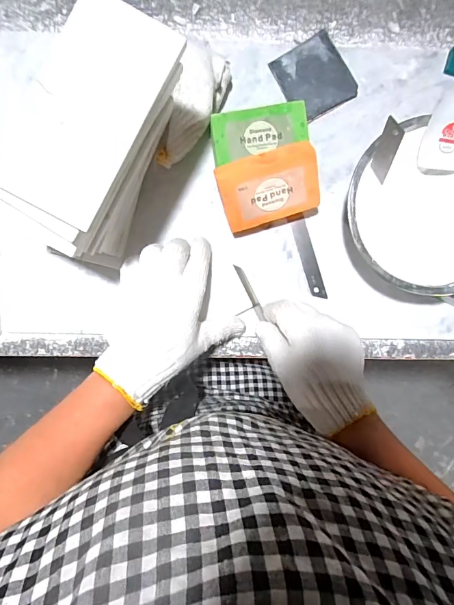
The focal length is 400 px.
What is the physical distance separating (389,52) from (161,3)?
247 mm

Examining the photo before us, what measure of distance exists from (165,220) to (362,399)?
262 mm

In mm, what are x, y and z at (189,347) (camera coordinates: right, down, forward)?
(-35, 41, 364)

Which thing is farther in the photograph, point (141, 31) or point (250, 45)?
point (250, 45)

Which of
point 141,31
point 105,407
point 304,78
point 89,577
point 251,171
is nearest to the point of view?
point 89,577

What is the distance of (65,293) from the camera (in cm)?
41.6

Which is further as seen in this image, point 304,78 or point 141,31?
point 304,78

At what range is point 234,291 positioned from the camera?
0.418 metres

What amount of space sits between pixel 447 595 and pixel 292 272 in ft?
0.980

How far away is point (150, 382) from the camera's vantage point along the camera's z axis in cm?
34.9

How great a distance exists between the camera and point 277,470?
209 millimetres

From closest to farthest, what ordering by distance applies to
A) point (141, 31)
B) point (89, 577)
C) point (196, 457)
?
point (89, 577) < point (196, 457) < point (141, 31)

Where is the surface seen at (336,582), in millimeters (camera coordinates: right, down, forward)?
(42, 106, 150)

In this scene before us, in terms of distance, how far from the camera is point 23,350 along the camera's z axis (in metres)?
0.426

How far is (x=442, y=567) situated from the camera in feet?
0.605

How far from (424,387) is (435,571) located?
3.817 feet

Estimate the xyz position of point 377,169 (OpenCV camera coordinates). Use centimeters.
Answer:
(14.3, -12.7, 37.7)

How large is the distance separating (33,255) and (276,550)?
366 millimetres

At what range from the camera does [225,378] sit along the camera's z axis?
53.4cm

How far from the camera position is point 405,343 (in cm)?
44.3

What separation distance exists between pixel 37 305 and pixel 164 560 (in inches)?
12.92

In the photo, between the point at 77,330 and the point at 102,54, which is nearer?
the point at 102,54

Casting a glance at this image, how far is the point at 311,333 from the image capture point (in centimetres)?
34.7
